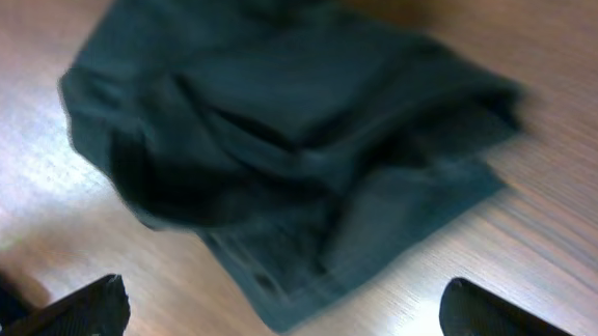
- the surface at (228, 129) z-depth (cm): 22.6
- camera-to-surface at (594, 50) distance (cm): 17.9
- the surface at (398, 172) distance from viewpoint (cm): 20.1
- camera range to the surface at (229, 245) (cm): 23.9
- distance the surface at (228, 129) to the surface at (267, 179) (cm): 4.3
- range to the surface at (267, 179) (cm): 22.8
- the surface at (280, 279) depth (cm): 23.4
